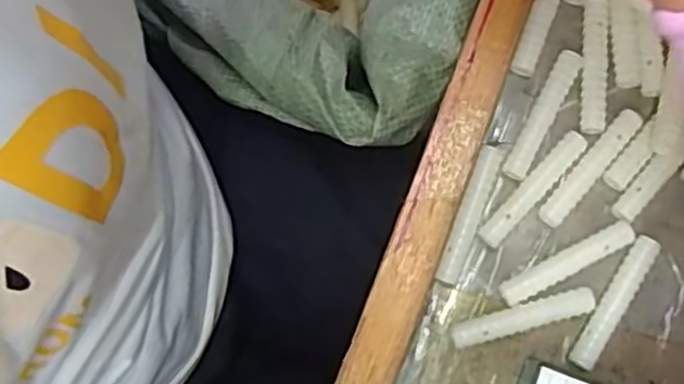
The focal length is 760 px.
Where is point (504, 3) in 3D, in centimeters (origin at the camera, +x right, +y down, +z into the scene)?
(9.1, -10.6, 42.3)

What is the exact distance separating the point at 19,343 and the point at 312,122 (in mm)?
208

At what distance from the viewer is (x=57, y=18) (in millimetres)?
270

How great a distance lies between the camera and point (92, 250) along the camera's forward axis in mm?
310

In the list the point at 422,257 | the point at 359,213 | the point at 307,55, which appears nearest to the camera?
the point at 422,257

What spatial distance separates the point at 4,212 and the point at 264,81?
21.2 centimetres

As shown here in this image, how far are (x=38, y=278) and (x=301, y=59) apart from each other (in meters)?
0.21

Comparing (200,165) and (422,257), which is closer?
(422,257)

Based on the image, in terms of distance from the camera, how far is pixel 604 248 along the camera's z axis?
15.99 inches

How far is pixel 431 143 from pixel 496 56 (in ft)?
0.20

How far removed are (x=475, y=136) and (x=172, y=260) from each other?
0.18 m

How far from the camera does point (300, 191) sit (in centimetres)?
49.7

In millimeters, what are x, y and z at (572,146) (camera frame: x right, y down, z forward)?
(128, -25, 416)

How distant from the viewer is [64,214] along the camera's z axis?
0.929 feet

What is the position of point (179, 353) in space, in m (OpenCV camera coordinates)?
(-0.093, 0.092, 0.449)

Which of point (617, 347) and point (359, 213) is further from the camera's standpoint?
point (359, 213)

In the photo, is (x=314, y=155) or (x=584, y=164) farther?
(x=314, y=155)

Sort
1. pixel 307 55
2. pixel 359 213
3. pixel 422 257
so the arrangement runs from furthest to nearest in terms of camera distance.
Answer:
1. pixel 359 213
2. pixel 307 55
3. pixel 422 257

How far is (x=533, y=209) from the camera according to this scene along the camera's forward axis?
0.42 m

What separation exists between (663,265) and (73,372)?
0.31 m

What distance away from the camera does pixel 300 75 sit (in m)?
0.44

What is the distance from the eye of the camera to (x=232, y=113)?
50.1cm

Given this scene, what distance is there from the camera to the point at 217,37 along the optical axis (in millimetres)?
470
